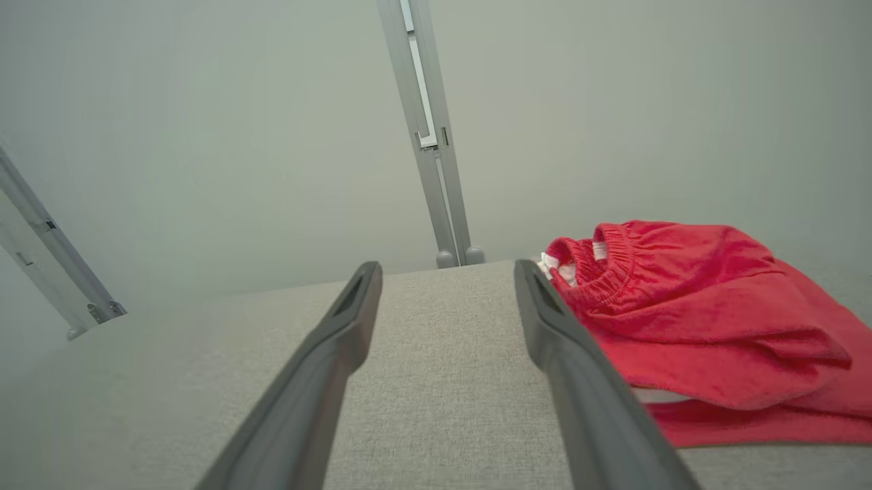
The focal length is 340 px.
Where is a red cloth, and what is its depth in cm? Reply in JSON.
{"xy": [719, 329], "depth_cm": 19.4}
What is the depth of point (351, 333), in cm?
8.4
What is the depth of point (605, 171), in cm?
63.0
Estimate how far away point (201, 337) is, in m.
0.415
